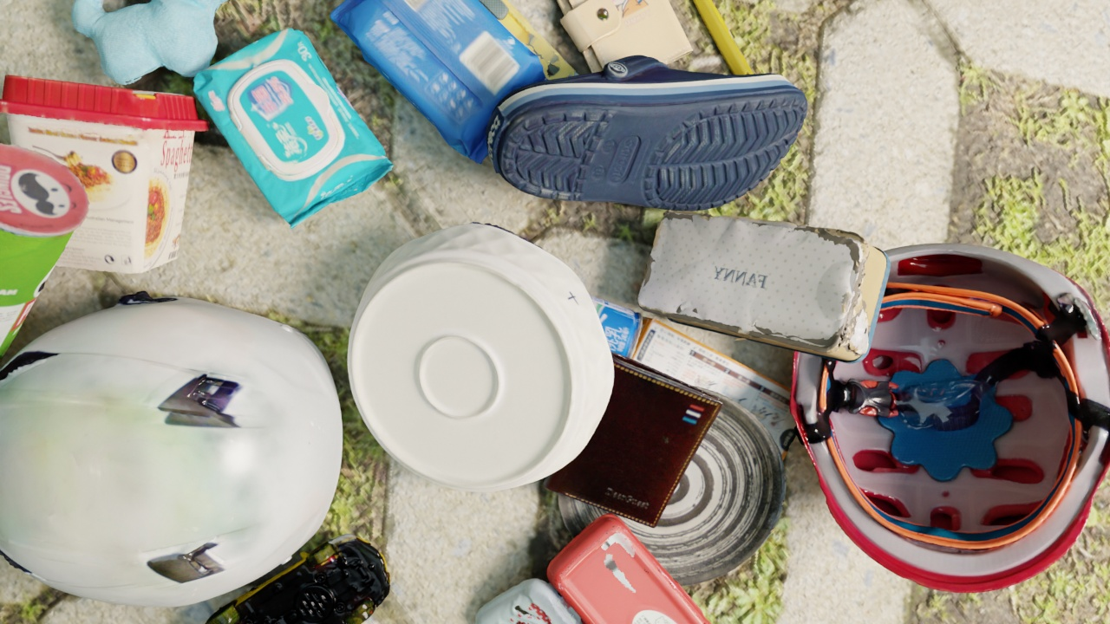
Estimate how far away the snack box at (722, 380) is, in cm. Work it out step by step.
Opposite edges: (640, 332), (794, 423)
True size ~ 14.7 cm
Size in pixels = sqrt((794 - 640)**2 + (423 - 332)**2) = 179 px
Focal length ~ 800 px
Depth = focal length * true size / size in pixels = 800 * 14.7 / 179 = 65.7 cm
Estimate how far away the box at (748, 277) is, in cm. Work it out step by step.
Opposite edges: (651, 248), (881, 303)
True size ~ 17.5 cm
Size in pixels = sqrt((881 - 651)**2 + (303 - 248)**2) = 236 px
Depth = focal length * true size / size in pixels = 800 * 17.5 / 236 = 59.3 cm
